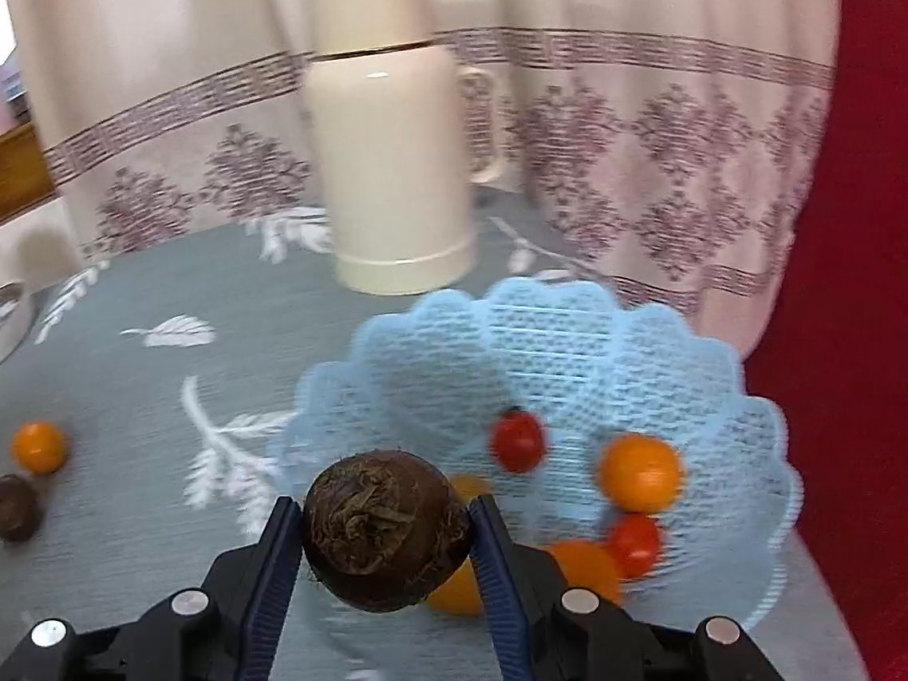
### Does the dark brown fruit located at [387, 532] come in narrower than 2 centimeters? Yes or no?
no

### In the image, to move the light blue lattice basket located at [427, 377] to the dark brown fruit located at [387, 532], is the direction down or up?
down

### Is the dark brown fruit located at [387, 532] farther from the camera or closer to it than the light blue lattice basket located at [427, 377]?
closer

